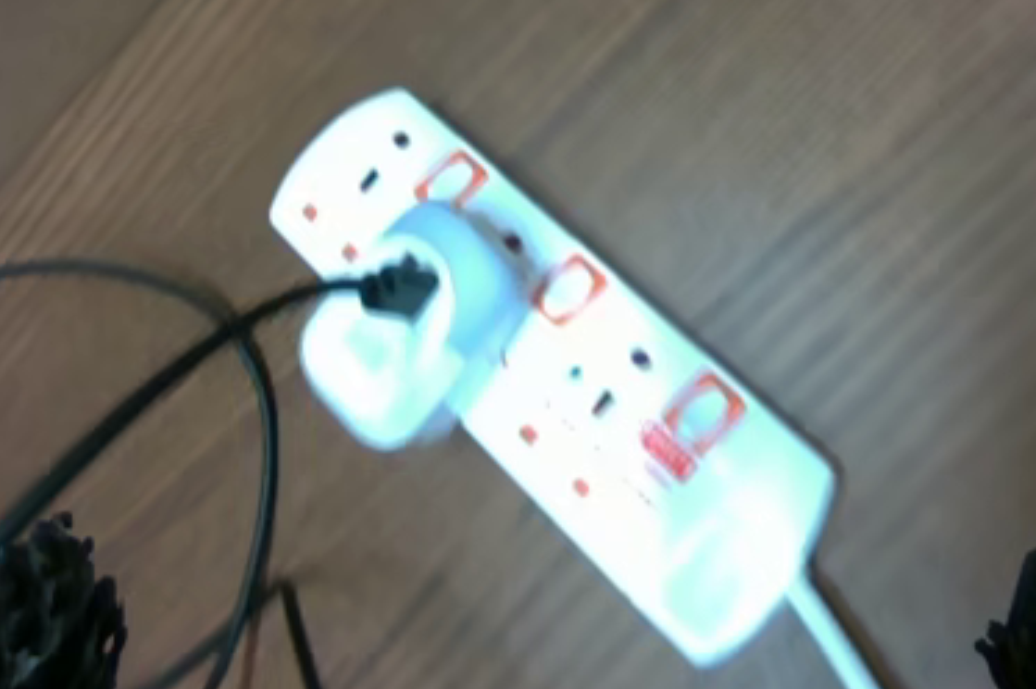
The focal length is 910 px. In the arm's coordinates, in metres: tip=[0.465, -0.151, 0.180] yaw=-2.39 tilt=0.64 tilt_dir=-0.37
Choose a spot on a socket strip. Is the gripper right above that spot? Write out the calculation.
Socket strip: pixel (673, 473)
Spot straight below the gripper: (757, 470)
Error right in the picture ≈ -0.023 m
Error up in the picture ≈ -0.001 m
Picture right, in the arm's axes = (cos(yaw), sin(yaw)) = (cos(-2.39), sin(-2.39)) = (-0.731, -0.683)
Picture up, in the arm's axes = (-sin(yaw), cos(yaw)) = (0.683, -0.731)
Move = error right * picture right + error up * picture up = -0.023 * (-0.731, -0.683) + (-0.001) * (0.683, -0.731) = (0.016, 0.016) m
Goal = tip + move = (0.465, -0.151) + (0.016, 0.016) = (0.481, -0.135) m
Length of the move = sqrt(0.016^2 + 0.016^2) = 0.023 m
Lined up (within 0.02 m)? 0.023 >= 0.02, so no
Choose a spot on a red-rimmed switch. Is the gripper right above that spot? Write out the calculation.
Red-rimmed switch: pixel (573, 281)
Spot straight below the gripper: (757, 470)
Error right in the picture ≈ -0.055 m
Error up in the picture ≈ 0.054 m
Picture right, in the arm's axes = (cos(yaw), sin(yaw)) = (cos(-2.39), sin(-2.39)) = (-0.731, -0.683)
Picture up, in the arm's axes = (-sin(yaw), cos(yaw)) = (0.683, -0.731)
Move = error right * picture right + error up * picture up = -0.055 * (-0.731, -0.683) + 0.054 * (0.683, -0.731) = (0.077, -0.002) m
Goal = tip + move = (0.465, -0.151) + (0.077, -0.002) = (0.542, -0.153) m
Length of the move = sqrt(0.077^2 + (-0.002)^2) = 0.077 m
Lined up (within 0.02 m)? 0.077 >= 0.02, so no
